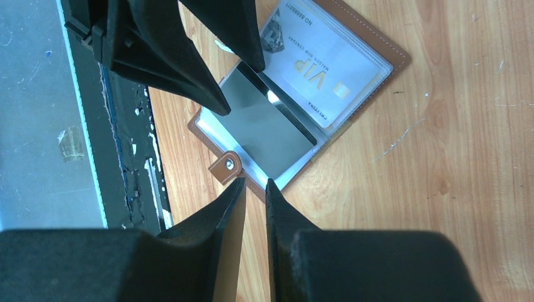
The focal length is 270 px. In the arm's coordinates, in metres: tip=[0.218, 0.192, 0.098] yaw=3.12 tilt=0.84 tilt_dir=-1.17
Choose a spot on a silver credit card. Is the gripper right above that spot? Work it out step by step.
Silver credit card: at (329, 70)
Going straight down, the gripper lands at: (295, 164)
Offset right in the picture ≈ 0.025 m
Offset up in the picture ≈ 0.070 m
Picture right, in the arm's axes = (cos(yaw), sin(yaw)) = (cos(3.12), sin(3.12)) = (-1.000, 0.022)
Picture up, in the arm's axes = (-sin(yaw), cos(yaw)) = (-0.022, -1.000)
Move = offset right × picture right + offset up × picture up = 0.025 × (-1.000, 0.022) + 0.070 × (-0.022, -1.000) = (-0.027, -0.069) m
Target = tip + move = (0.218, 0.192) + (-0.027, -0.069) = (0.191, 0.123) m
Distance to move = √((-0.027)² + (-0.069)²) = 0.074 m
Lined up (within 0.02 m)? 0.074 ≥ 0.02, so no
